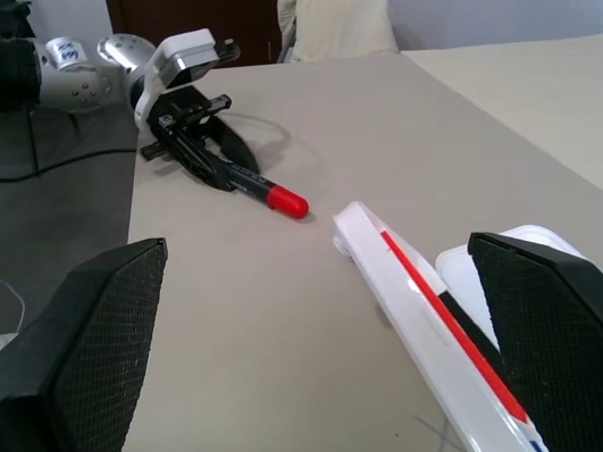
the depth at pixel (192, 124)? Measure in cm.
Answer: 39.8 centimetres.
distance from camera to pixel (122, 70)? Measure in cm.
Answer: 39.7 centimetres.
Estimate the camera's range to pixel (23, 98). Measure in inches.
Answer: 14.2 inches.
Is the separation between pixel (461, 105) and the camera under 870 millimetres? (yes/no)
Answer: Yes.
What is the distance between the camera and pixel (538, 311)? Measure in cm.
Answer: 7.8 centimetres.
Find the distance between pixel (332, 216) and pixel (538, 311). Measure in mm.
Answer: 274 millimetres.
